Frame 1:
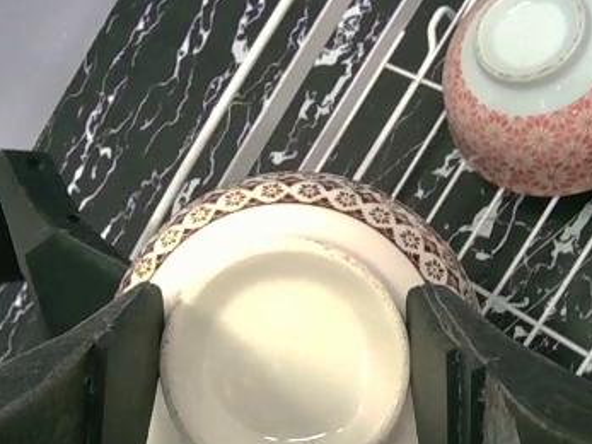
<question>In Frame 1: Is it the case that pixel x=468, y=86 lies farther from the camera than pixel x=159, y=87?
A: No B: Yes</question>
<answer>A</answer>
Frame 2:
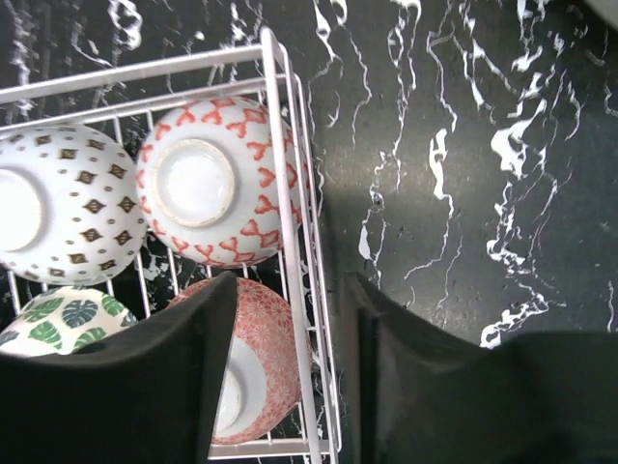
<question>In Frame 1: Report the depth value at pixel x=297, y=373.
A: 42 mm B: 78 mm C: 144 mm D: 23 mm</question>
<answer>C</answer>
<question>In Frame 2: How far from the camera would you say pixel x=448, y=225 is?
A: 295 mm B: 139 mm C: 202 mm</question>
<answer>A</answer>
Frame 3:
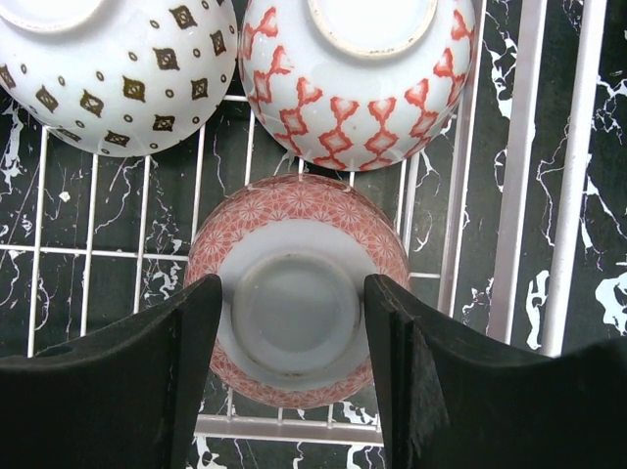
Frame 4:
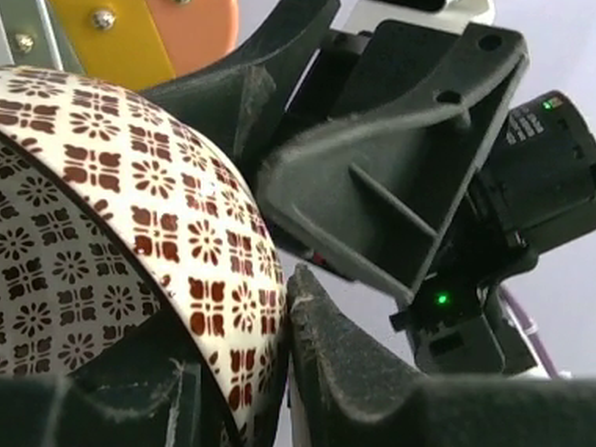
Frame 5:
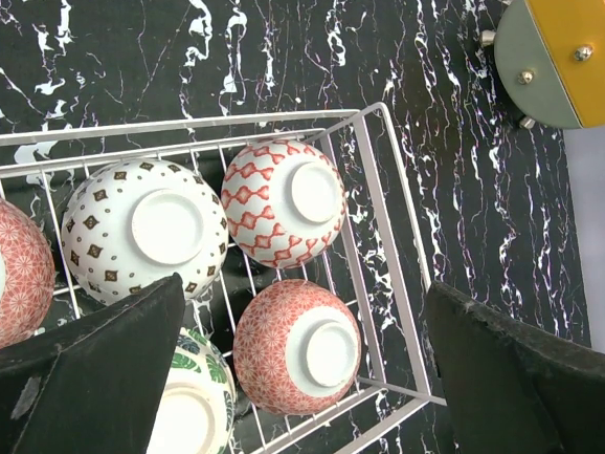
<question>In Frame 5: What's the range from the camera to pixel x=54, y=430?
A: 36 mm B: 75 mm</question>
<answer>B</answer>
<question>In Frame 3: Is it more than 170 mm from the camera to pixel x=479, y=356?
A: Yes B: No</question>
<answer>B</answer>
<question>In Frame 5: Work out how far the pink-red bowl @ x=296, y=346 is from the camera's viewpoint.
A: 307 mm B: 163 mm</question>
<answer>A</answer>
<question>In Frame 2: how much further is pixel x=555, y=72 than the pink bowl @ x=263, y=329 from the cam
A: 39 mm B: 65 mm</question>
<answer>A</answer>
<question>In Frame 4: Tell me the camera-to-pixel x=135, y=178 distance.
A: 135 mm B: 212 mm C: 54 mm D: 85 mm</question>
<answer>D</answer>
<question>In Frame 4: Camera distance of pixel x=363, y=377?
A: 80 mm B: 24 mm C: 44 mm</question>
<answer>A</answer>
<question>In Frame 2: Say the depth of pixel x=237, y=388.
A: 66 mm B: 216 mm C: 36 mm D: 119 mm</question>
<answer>B</answer>
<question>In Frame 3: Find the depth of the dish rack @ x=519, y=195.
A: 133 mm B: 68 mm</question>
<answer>A</answer>
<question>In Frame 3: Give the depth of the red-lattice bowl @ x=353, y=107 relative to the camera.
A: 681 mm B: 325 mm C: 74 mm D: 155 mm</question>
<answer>D</answer>
